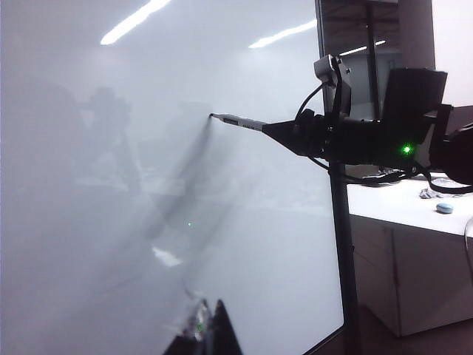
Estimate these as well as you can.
Query: how far do the fingers have to go forward to get to the whiteboard at (145, 207)
No need to be exact. Use a full sentence.
Result: Only counting the approach direction, the whiteboard at (145, 207) is forward of the fingertip plane by 32 cm.
Query: Do you need to move left to be aligned with the whiteboard at (145, 207)?
Result: yes
